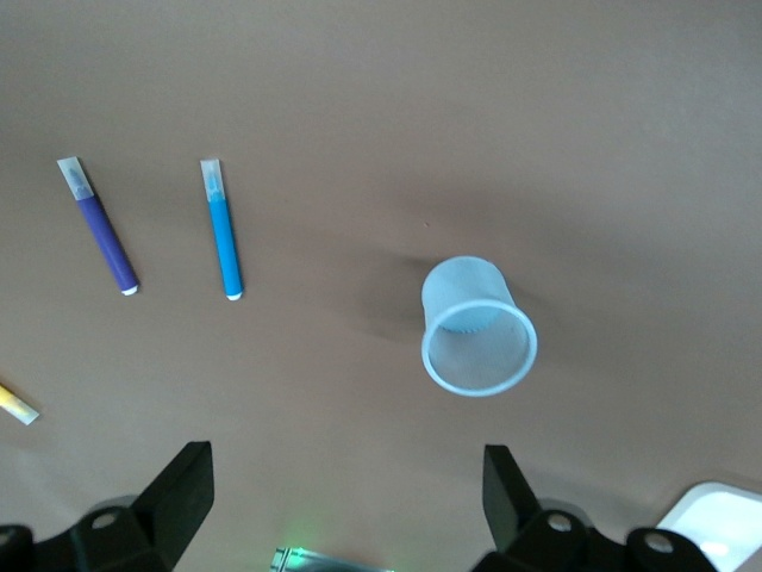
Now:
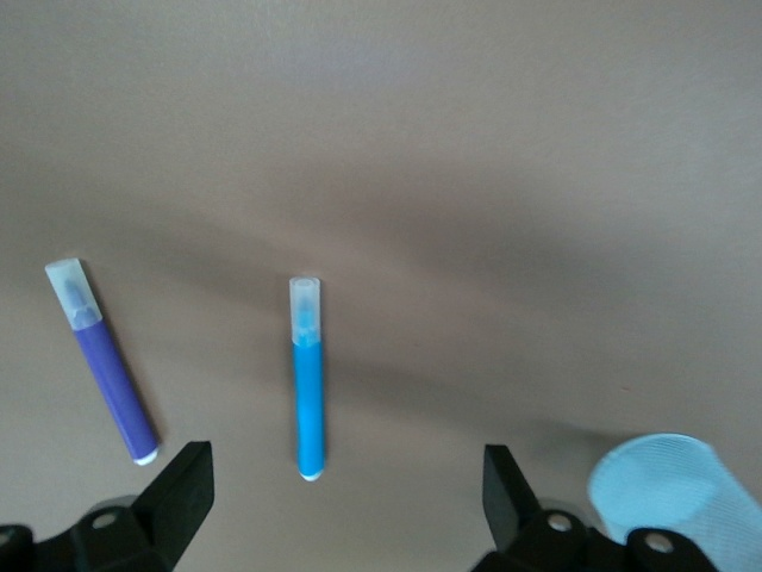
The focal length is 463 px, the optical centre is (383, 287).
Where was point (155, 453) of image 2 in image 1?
[135, 288]
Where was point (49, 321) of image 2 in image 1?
[63, 199]
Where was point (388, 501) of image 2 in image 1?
[290, 318]
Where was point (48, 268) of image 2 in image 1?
[58, 161]
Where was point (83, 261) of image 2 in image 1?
[79, 158]
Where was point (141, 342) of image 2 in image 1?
[119, 210]
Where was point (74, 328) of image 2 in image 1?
[76, 198]
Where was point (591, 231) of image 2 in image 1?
[377, 115]
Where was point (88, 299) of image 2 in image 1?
[84, 182]
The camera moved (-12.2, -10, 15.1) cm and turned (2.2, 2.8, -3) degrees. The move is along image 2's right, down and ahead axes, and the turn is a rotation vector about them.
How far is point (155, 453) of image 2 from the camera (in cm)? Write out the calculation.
In image 1: (135, 288)
Lens distortion: small
Corrected for the turn = (135, 288) rotated by (-2.2, -2.8, 3) degrees = (105, 292)
Disparity in y = 292 - 453 = -161 px
Pixels from centre = 292 - 287 = 5 px
Depth = (focal length * move down - pixels from centre * move ahead) / disparity = (463 * (-10) - 5 * 15.1) / (-161) = (-4630 - 75.5) / (-161) = -4705.5 / (-161) = 29.2 cm
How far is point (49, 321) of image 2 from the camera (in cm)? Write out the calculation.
In image 1: (63, 199)
Lens distortion: small
Corrected for the turn = (63, 199) rotated by (-2.2, -2.8, 3) degrees = (36, 197)
Disparity in y = 197 - 321 = -124 px
Pixels from centre = 197 - 287 = -90 px
Depth = (focal length * move down - pixels from centre * move ahead) / disparity = (463 * (-10) - (-90) * 15.1) / (-124) = (-4630 - (-1359)) / (-124) = -3271 / (-124) = 26.4 cm
